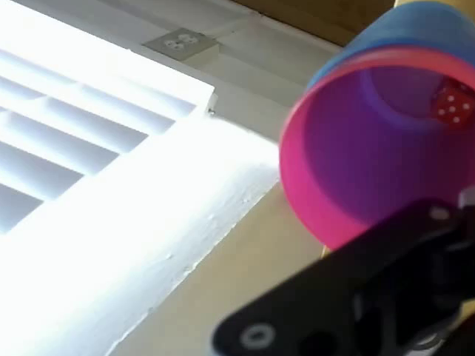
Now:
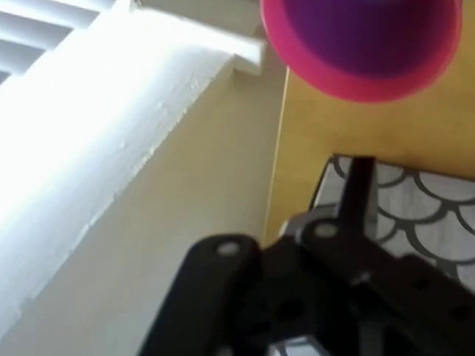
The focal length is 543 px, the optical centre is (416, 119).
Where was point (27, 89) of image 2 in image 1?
[95, 192]
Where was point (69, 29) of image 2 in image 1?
[145, 135]
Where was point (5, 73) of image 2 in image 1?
[79, 174]
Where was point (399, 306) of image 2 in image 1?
on the gripper
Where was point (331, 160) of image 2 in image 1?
hidden
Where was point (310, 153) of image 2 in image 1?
hidden
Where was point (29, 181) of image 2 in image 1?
[75, 284]
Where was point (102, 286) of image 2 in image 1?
out of view
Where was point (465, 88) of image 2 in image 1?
out of view
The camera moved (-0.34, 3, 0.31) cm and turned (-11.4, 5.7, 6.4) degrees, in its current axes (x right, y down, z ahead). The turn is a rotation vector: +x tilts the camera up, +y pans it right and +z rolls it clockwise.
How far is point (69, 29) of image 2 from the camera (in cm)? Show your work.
In image 1: (145, 135)
Lens distortion: small
With the camera's turn undone = (145, 135) rotated by (11.4, -5.7, -6.4) degrees = (69, 60)
Shift in y = 60 - 29 = 31 px
Pixels from centre = 60 - 119 = -59 px
Depth = (focal length · move down - pixels from centre · move ahead) / shift = (543 · 3 - (-59) · 0.31) / 31 = (1629 - (-18.29)) / 31 = 1647.29 / 31 = 53.1 cm
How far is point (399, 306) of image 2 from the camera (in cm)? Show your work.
In image 1: it moves with the camera, so can't triangulate
Estimated depth ≈ 8.5 cm
